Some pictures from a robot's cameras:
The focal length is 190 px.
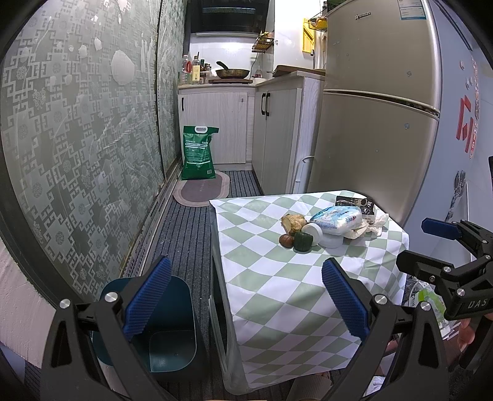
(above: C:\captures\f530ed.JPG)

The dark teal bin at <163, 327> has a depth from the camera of 46.7 centimetres.
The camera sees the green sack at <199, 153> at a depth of 135.8 centimetres.
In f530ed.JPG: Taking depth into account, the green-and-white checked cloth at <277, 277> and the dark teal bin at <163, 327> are 50.9 centimetres apart.
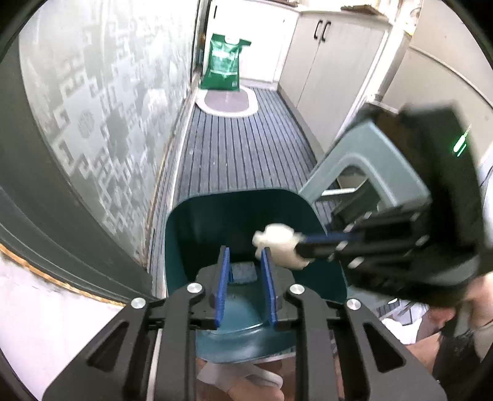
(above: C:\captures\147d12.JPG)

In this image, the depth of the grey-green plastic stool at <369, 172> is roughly 22.6 centimetres.
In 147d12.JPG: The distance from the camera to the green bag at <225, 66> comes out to 99.1 centimetres.
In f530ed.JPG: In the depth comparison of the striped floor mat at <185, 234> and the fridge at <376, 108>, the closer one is the fridge.
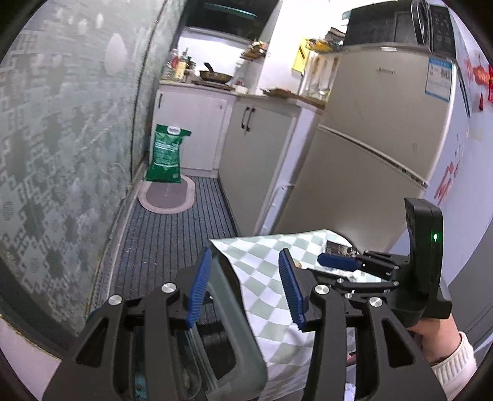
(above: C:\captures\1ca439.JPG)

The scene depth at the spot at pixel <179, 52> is 102.9 centimetres.
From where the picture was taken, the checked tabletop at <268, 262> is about 31.1 centimetres away.
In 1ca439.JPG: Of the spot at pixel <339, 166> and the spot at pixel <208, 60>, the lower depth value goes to the spot at pixel <339, 166>.
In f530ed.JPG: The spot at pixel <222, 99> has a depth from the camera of 126.0 centimetres.
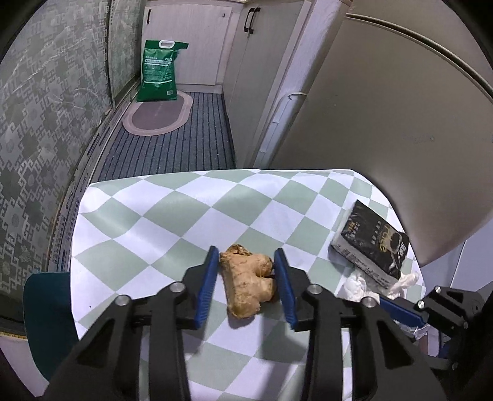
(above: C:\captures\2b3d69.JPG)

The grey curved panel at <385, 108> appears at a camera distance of 18.5 centimetres.
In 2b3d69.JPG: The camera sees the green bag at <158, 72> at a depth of 84.5 centimetres.
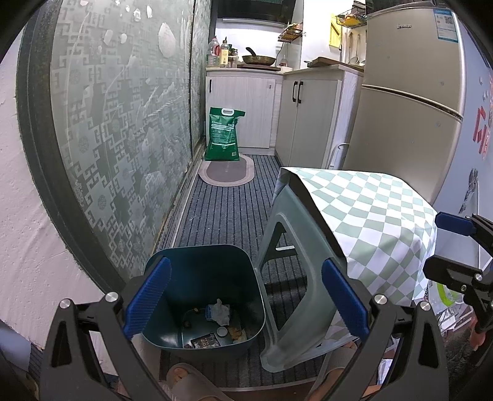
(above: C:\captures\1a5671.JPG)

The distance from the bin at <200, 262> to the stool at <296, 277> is 40.4 centimetres.
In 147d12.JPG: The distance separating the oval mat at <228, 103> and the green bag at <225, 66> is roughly 29.5 centimetres.
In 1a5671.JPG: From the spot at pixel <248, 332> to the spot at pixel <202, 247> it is 28.7 centimetres.
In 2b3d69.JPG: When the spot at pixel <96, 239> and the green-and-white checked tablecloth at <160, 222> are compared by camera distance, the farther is the green-and-white checked tablecloth at <160, 222>.
